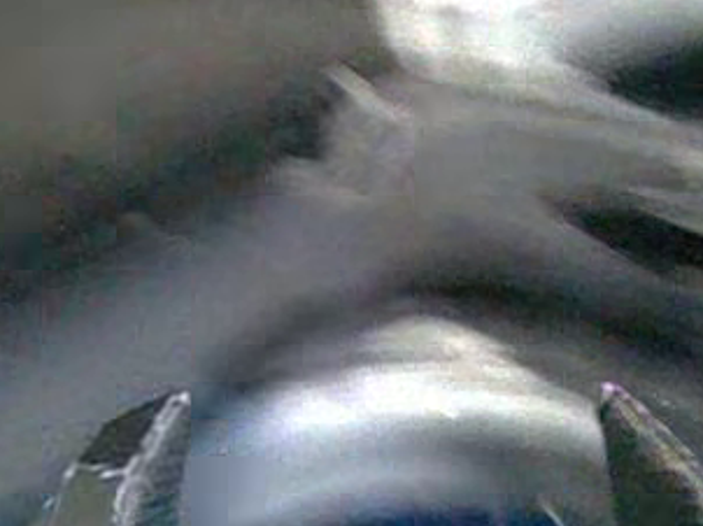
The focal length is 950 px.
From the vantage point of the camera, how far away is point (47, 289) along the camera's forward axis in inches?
14.88

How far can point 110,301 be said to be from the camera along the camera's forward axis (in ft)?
1.260

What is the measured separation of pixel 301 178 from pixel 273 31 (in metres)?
0.072

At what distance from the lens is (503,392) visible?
0.495 meters

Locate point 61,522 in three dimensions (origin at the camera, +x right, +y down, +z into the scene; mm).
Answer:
(-26, 23, 81)

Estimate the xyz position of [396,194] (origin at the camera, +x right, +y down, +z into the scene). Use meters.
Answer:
(0.021, -0.033, 0.470)

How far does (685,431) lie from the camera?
9.4cm

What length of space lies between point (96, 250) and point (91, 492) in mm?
327

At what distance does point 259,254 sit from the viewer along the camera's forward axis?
1.424 ft

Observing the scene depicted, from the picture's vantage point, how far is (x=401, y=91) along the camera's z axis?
485 millimetres

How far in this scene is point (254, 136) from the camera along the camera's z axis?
45.3 cm

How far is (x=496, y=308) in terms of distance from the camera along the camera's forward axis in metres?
0.489

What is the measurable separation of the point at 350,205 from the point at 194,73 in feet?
0.317

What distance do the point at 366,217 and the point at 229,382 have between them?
0.342ft

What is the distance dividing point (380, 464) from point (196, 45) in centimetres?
23.8

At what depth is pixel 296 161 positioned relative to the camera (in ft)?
1.501

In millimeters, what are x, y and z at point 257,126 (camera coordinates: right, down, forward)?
(-46, -65, 454)
